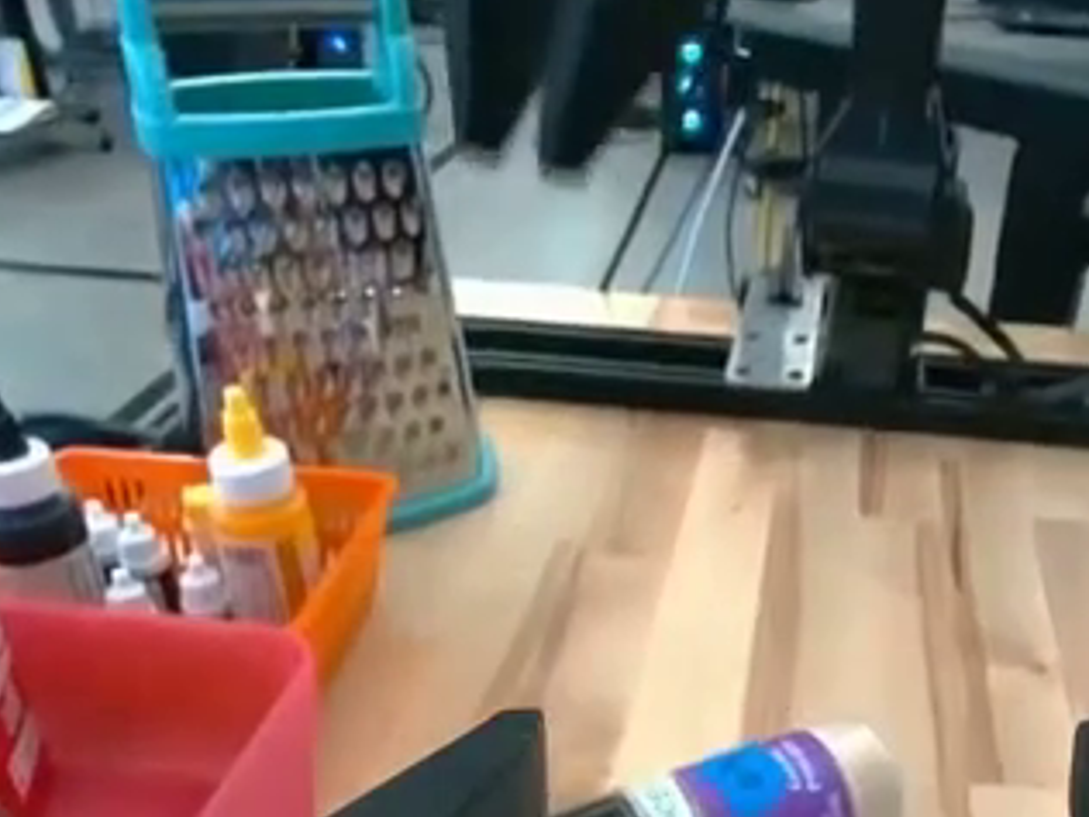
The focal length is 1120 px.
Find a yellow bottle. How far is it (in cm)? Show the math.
Position in the image: (263, 515)
Edge pixels: (211, 516), (301, 493)
Span in the image = √((301 - 211)² + (516 - 493)²) = 93 px
True span ≈ 3.3 cm
Distance from the camera = focal length · true span / span in the image = 1120 · 3.3 / 93 = 39.7 cm
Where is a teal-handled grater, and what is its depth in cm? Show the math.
Position in the image: (308, 277)
Edge pixels: (168, 255), (429, 206)
Span in the image = √((429 - 168)² + (255 - 206)²) = 266 px
True span ≈ 11.1 cm
Distance from the camera = focal length · true span / span in the image = 1120 · 11.1 / 266 = 46.7 cm
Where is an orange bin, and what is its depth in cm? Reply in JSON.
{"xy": [132, 480], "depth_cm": 48.5}
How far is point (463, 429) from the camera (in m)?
0.555
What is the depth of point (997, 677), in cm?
46.9
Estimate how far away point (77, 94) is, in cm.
433.4
